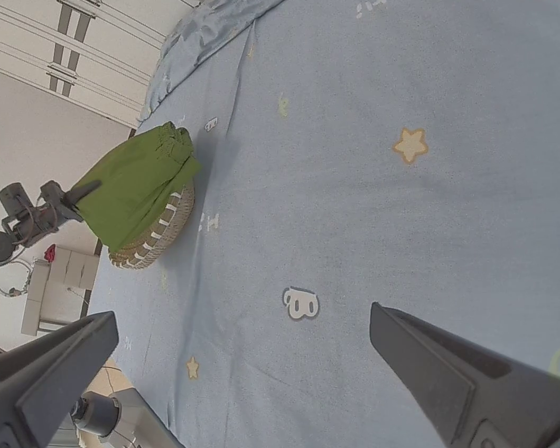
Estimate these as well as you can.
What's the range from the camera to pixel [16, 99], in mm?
1669 mm
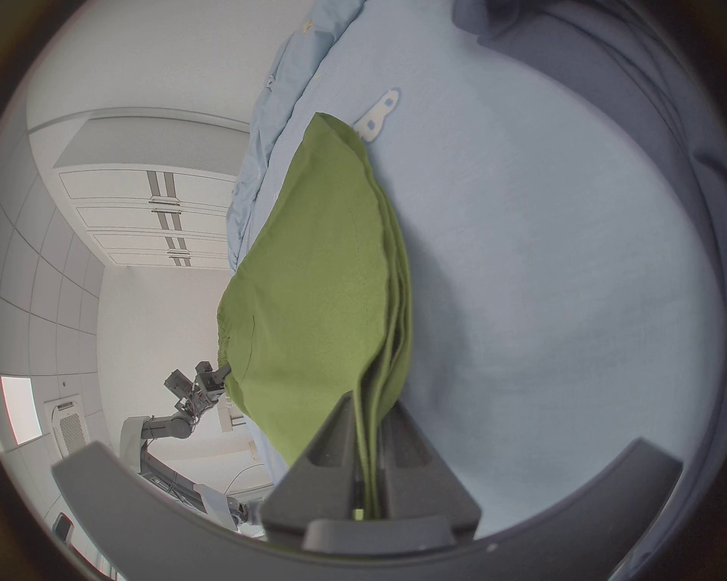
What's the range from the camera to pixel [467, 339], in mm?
64 mm
